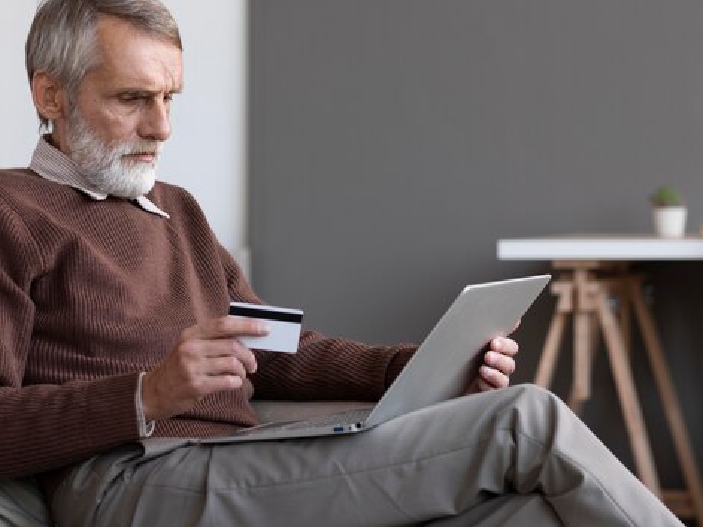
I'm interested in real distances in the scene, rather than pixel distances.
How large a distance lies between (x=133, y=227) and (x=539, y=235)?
6.73 feet

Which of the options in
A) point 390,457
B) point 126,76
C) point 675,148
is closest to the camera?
point 390,457

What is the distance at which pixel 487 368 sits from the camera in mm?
2343

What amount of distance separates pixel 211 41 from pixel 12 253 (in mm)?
2364

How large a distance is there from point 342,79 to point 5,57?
1.06m

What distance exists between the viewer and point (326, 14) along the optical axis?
14.7ft

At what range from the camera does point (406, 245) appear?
4457 millimetres

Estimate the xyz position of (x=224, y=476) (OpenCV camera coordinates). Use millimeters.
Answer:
(-179, 302, 2074)

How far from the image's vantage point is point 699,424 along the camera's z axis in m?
4.28

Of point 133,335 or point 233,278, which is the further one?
point 233,278

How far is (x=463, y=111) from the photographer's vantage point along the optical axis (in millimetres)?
4388

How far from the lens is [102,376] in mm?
2316

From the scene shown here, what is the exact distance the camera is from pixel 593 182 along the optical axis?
14.2ft

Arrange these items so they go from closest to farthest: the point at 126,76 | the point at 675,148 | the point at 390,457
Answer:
the point at 390,457 < the point at 126,76 < the point at 675,148

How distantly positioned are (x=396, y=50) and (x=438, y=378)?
2352 millimetres

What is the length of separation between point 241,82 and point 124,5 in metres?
2.03

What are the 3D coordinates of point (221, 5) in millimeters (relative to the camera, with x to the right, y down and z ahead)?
(-401, -798, 4525)

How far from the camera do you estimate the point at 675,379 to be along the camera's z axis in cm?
427

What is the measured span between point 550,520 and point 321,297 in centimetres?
259

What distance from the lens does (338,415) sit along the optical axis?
2501 millimetres

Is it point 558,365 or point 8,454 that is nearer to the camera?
point 8,454

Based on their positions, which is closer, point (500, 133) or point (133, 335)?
point (133, 335)

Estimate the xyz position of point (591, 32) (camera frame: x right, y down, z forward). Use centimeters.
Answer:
(71, -68, 433)
